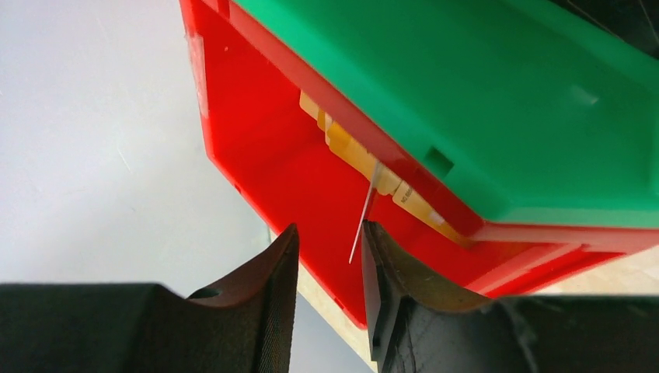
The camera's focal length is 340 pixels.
In this picture, how far from the camera is the surface at (632, 16)?
92 millimetres
How far is the surface at (509, 266) beyond the surface at (402, 353) as seen from the camera?
52 millimetres
Is the surface at (400, 213) in front of the surface at (547, 150), as seen from the camera?
no
Camera distance of the surface at (566, 116)?
80 millimetres
